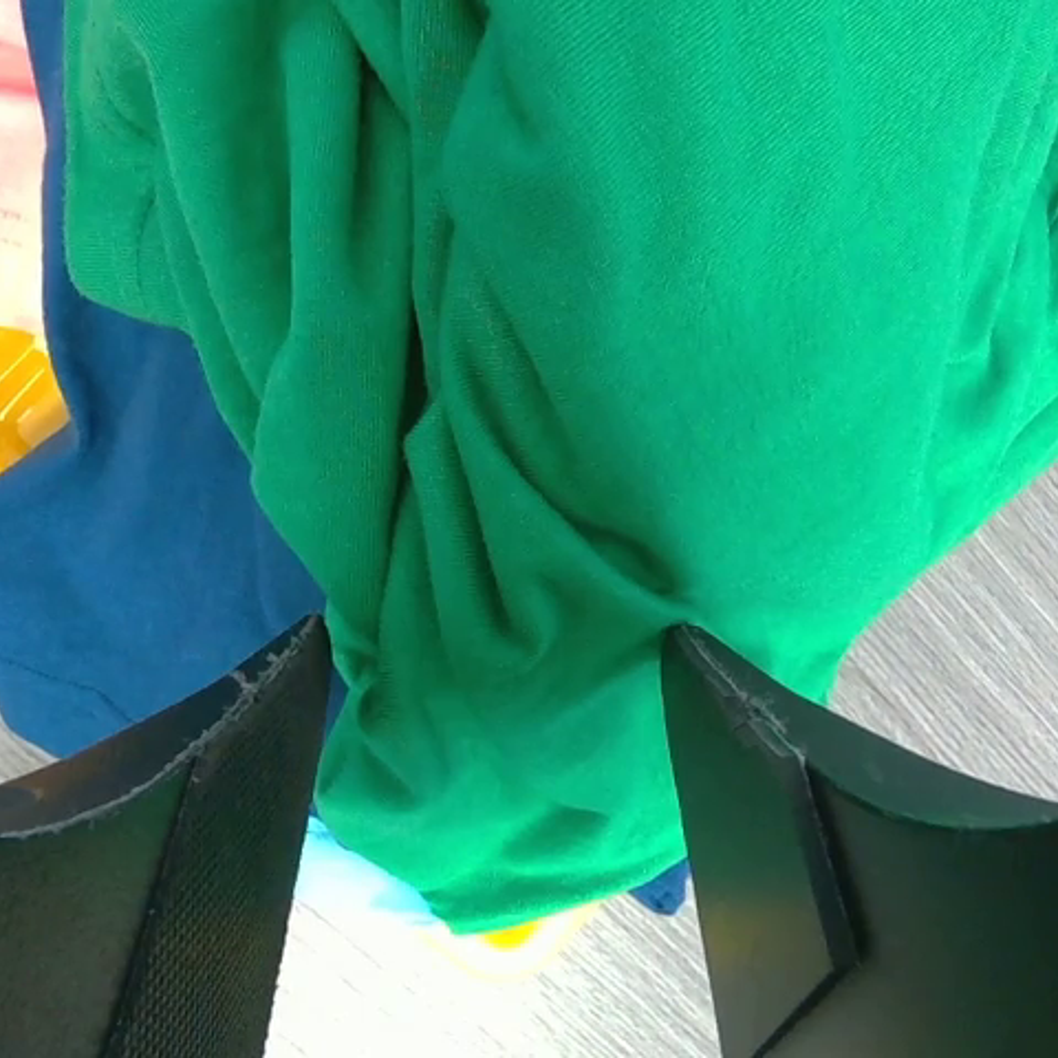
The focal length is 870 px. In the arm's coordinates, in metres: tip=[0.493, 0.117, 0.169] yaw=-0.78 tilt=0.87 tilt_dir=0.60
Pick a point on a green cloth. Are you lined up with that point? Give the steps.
Green cloth: at (611, 320)
Going straight down, the gripper lands at: (502, 639)
Error right in the image ≈ 0.008 m
Error up in the image ≈ 0.047 m
Image right, in the arm's axes = (cos(yaw), sin(yaw)) = (cos(-0.78), sin(-0.78)) = (0.711, -0.703)
Image up, in the arm's axes = (-sin(yaw), cos(yaw)) = (0.703, 0.711)
Move = error right × image right + error up × image up = 0.008 × (0.711, -0.703) + 0.047 × (0.703, 0.711) = (0.039, 0.028) m
Goal = tip + move = (0.493, 0.117) + (0.039, 0.028) = (0.532, 0.145) m
Distance to move = √(0.039² + 0.028²) = 0.048 m
Lined up (within 0.02 m)? 0.048 ≥ 0.02, so no
